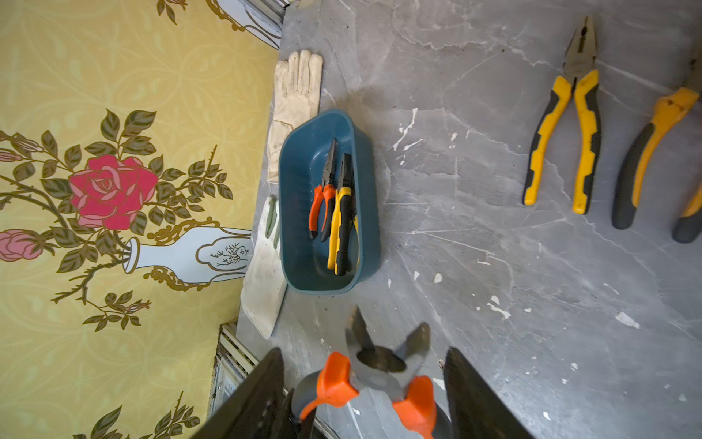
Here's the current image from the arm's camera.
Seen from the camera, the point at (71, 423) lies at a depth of 0.440 m.
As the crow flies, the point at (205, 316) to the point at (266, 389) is 0.629 m.
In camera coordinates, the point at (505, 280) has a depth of 0.270 m.
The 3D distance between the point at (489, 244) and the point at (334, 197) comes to 0.235 m.
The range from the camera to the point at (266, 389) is 0.079 m.
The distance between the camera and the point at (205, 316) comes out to 0.587 m.
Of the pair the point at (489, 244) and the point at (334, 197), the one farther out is the point at (334, 197).
